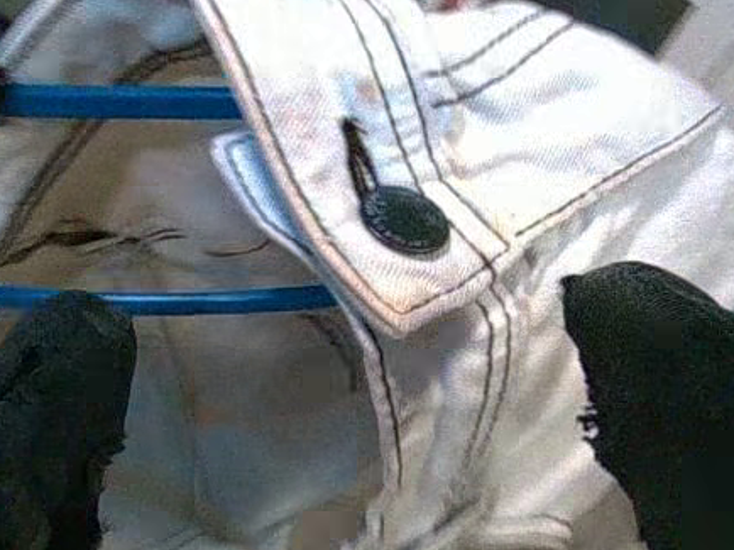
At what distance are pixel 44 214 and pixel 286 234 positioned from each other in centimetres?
11.2

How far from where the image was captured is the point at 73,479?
77 mm

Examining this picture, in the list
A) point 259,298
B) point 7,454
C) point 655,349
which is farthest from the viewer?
point 259,298

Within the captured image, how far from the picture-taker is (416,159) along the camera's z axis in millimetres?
165

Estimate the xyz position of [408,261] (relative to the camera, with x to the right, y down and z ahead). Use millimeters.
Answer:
(8, -3, 135)

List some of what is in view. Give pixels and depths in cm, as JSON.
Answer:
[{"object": "buttoned waistband", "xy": [405, 220], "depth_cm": 13.9}]

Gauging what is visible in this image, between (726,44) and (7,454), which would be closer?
(7,454)

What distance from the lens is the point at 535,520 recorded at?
199mm

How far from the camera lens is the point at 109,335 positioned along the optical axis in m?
0.088

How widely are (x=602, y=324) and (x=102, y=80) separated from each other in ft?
0.431

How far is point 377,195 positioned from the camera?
0.454ft

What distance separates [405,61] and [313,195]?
0.053 metres

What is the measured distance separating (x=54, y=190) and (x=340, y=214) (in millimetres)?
111

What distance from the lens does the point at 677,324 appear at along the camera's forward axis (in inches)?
3.30

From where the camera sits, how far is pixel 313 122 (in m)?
0.142

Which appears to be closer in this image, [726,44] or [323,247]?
[323,247]

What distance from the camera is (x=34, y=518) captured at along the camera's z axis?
68 millimetres

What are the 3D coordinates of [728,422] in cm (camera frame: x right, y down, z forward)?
(3.8, 1.5, 7.5)
